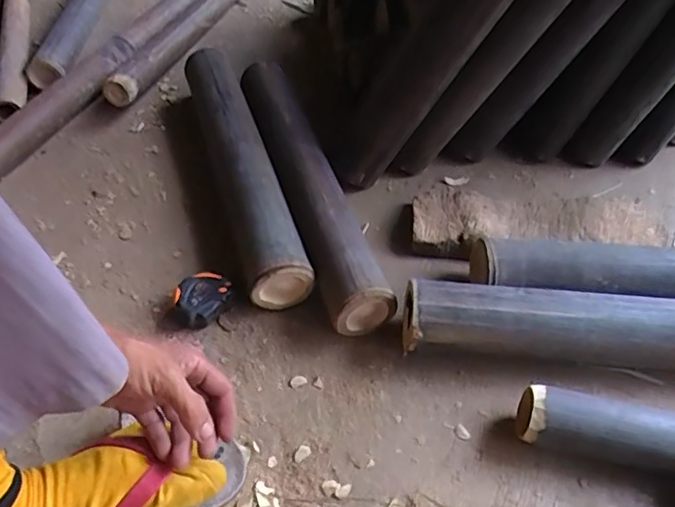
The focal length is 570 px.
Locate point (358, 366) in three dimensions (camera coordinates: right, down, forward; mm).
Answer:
(23, 128, 648)

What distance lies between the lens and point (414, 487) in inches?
21.91

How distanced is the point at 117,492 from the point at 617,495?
459mm

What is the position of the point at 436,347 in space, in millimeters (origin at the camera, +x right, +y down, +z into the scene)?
(106, 101, 612)

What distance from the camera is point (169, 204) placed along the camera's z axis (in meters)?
0.81

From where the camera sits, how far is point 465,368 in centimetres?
63.0

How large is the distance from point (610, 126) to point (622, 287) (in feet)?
0.84

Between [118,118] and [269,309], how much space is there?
46.0 centimetres

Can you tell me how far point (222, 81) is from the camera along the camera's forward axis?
884 millimetres

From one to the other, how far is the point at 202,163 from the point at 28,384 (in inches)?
20.79

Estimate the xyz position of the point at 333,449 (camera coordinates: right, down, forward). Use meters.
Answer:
(-0.004, 0.200, 0.582)

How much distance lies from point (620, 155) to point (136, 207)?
0.68 m

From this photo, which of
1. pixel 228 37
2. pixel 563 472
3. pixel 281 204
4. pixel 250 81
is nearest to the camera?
pixel 563 472

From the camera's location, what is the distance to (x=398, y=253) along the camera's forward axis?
750mm

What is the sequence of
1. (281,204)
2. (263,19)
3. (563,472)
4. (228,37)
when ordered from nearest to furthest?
(563,472) < (281,204) < (228,37) < (263,19)

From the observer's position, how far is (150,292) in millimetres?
702

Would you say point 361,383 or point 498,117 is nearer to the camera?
point 361,383

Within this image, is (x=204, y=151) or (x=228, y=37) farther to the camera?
(x=228, y=37)

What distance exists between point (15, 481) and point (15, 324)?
0.551 ft

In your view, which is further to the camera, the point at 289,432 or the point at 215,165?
the point at 215,165

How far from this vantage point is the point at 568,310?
60.0 centimetres

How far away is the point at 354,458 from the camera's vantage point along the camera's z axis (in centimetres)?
57.7

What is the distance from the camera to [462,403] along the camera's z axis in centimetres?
61.3
